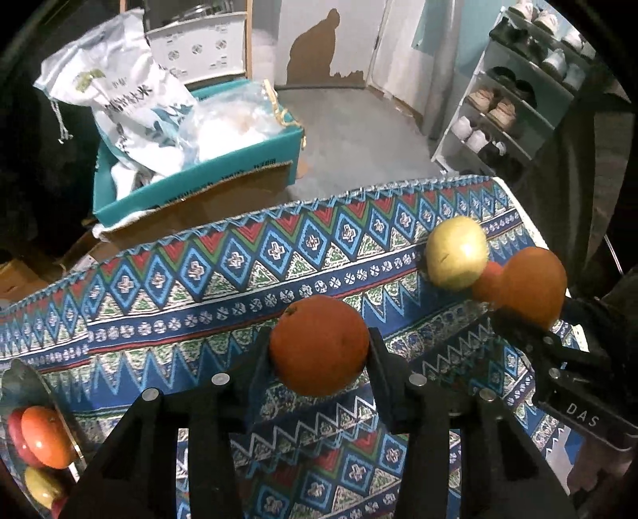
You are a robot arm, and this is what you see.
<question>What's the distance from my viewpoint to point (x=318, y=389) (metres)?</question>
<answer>0.090</answer>
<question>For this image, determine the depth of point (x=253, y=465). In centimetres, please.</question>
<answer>13.7</answer>
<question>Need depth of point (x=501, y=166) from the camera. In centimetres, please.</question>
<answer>68.8</answer>
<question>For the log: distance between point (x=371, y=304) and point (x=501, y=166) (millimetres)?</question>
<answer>923</answer>
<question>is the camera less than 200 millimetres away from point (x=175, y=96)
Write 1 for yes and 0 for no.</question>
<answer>0</answer>
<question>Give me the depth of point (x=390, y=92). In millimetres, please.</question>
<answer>1276</answer>
